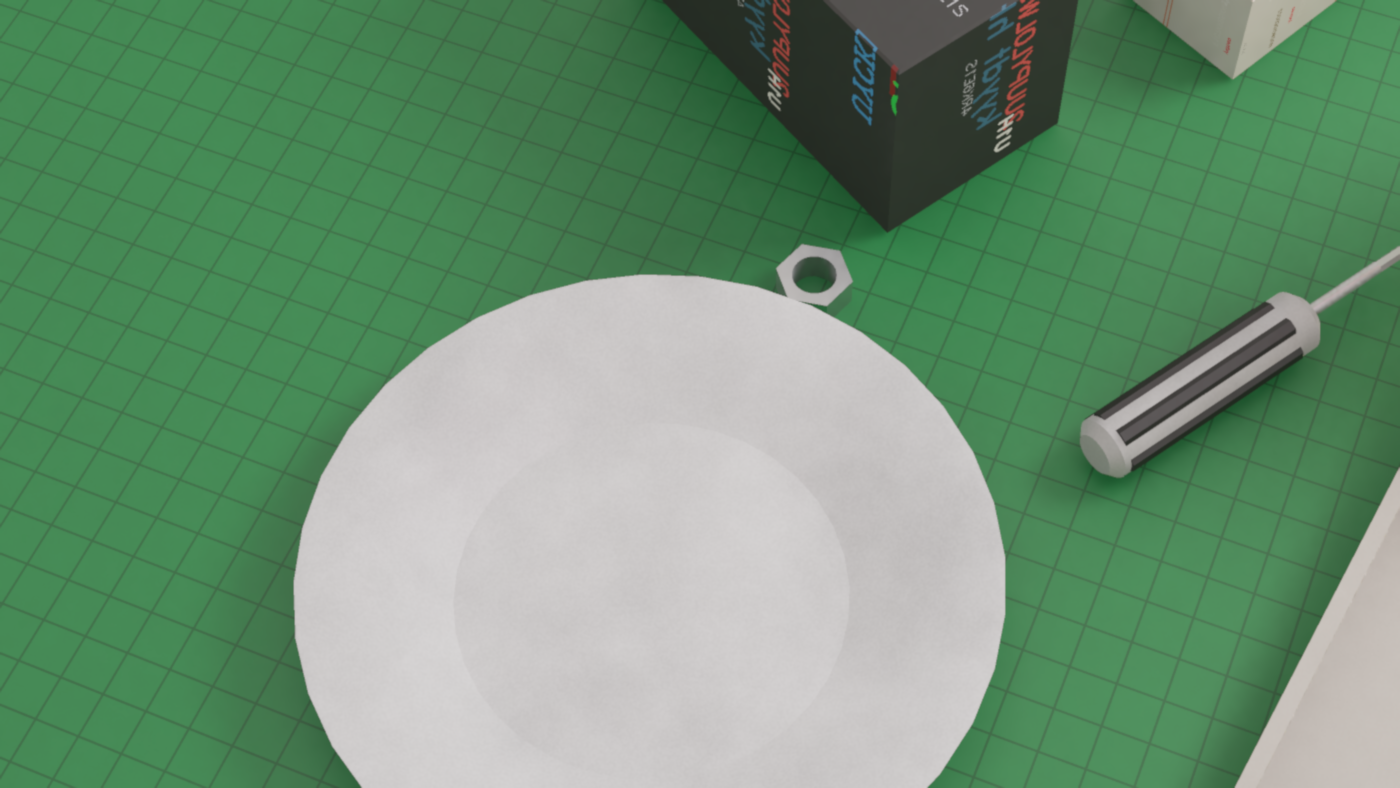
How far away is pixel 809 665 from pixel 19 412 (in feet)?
0.775

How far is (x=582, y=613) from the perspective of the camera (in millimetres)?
649

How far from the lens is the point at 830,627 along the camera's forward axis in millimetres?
645

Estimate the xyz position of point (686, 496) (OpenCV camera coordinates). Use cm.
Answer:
(-0.4, 2.8, 66.6)

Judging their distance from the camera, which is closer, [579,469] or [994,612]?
[994,612]

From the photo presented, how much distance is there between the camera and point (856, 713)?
0.626 meters

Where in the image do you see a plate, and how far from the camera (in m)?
(650, 554), 0.658 m

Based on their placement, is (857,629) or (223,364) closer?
(857,629)

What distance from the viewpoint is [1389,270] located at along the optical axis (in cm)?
70.4

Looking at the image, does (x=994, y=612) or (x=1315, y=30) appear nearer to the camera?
(x=994, y=612)

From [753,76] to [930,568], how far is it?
174 millimetres

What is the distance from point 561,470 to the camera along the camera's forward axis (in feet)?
2.204

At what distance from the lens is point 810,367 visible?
675mm

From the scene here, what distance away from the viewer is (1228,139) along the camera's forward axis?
2.394 feet

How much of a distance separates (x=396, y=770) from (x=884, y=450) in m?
0.157

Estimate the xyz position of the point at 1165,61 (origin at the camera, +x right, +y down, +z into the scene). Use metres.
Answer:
(0.142, -0.102, 0.746)

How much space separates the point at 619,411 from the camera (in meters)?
0.679

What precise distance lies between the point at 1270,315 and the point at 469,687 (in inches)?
9.53
